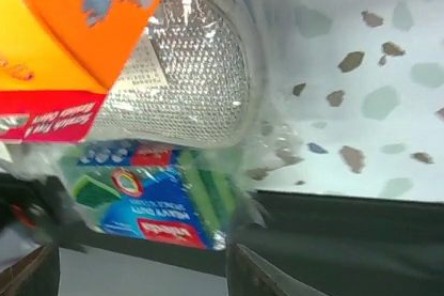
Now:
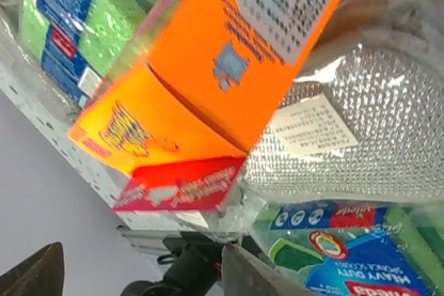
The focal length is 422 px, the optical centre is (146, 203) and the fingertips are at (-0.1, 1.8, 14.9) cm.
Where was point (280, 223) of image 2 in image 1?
[86, 161]
